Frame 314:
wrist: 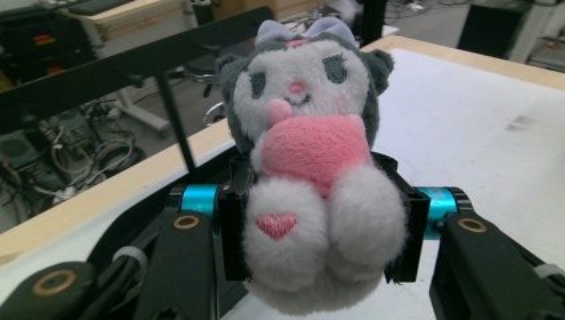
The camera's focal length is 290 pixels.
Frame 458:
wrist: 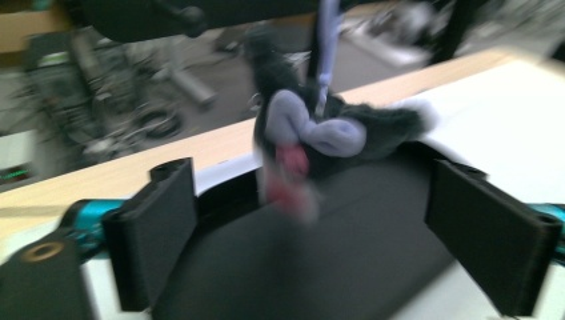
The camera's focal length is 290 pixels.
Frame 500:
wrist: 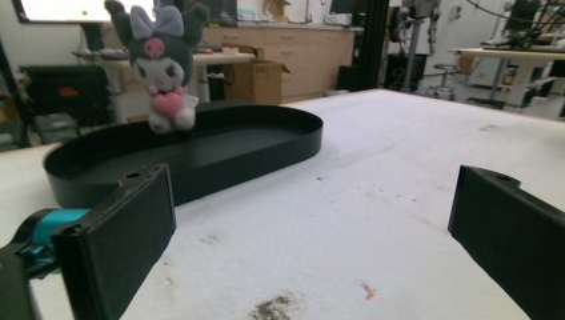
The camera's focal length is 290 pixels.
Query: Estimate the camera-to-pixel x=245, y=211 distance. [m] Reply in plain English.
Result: The distance from the camera to pixel x=245, y=211 is 0.235 m.
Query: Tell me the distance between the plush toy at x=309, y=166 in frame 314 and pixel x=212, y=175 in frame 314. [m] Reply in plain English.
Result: The real-world distance between the plush toy at x=309, y=166 in frame 314 and pixel x=212, y=175 in frame 314 is approximately 0.325 m.
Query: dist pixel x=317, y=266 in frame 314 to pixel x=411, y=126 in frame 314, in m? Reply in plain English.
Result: The distance of pixel x=317, y=266 in frame 314 from pixel x=411, y=126 in frame 314 is about 0.423 m.
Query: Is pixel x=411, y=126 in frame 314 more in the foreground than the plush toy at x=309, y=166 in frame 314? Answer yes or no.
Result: No
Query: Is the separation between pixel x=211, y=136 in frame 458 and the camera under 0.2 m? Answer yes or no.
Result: No
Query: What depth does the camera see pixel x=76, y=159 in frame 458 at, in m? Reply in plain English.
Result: From the lens, pixel x=76, y=159 in frame 458 is about 1.200 m away.
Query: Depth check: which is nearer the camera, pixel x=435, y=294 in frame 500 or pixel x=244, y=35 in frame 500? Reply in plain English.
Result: From the camera's viewpoint, the closer of pixel x=435, y=294 in frame 500 and pixel x=244, y=35 in frame 500 is pixel x=435, y=294 in frame 500.
